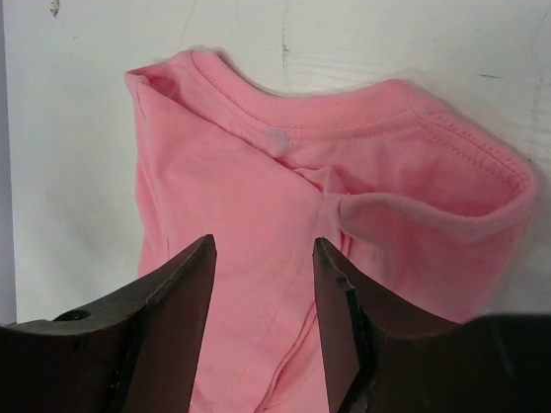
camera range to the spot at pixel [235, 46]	0.227 m
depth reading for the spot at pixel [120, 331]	0.062 m
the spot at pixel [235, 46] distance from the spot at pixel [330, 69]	0.074 m
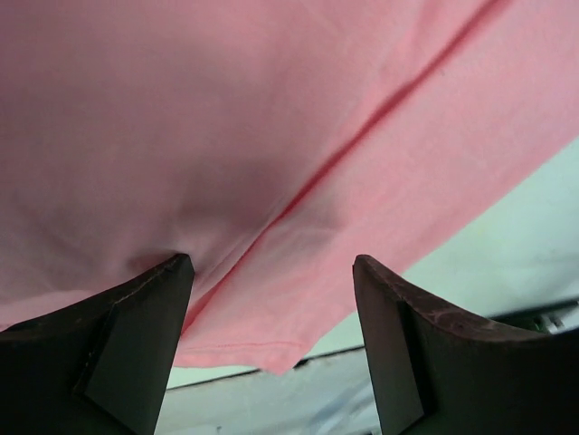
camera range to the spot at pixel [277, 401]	0.343 m
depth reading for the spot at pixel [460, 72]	0.123 m
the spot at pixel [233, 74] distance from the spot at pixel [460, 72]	0.081 m
